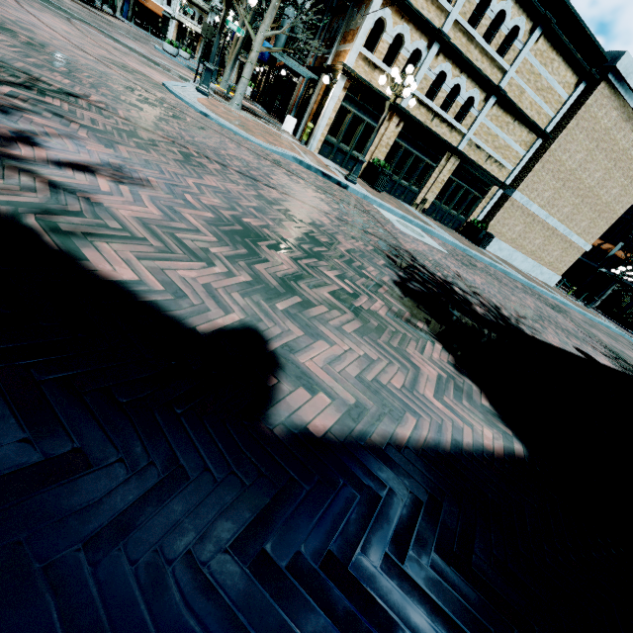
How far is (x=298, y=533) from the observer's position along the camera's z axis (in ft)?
3.63

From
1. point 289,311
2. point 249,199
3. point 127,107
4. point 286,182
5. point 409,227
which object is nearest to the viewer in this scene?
point 289,311

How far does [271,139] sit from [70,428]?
1079 cm

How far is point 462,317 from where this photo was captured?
14.7ft

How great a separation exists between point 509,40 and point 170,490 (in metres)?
20.2

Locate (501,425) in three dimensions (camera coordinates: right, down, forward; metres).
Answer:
(1.44, 0.85, 2.46)

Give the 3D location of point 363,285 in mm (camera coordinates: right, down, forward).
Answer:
(523, -347, 3525)

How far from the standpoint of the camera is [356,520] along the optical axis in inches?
49.1

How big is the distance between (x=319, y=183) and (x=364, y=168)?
8.37 metres

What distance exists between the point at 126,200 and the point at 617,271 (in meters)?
30.1

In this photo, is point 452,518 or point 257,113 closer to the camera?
point 452,518

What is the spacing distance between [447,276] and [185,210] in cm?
535

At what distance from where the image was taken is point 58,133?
9.37ft

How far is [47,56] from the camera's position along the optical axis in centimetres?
502

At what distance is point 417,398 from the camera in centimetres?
219

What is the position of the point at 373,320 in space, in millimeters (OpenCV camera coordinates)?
(516, 40, 2871)

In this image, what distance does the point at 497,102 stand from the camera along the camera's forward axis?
15.2m

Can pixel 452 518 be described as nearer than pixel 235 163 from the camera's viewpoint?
Yes

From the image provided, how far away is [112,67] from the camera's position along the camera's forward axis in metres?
7.14

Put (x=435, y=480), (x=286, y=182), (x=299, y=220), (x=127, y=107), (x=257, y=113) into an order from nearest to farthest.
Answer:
(x=435, y=480), (x=299, y=220), (x=127, y=107), (x=286, y=182), (x=257, y=113)

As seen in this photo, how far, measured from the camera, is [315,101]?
15.9m

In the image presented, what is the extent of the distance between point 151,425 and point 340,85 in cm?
1579

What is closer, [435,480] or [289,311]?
[435,480]
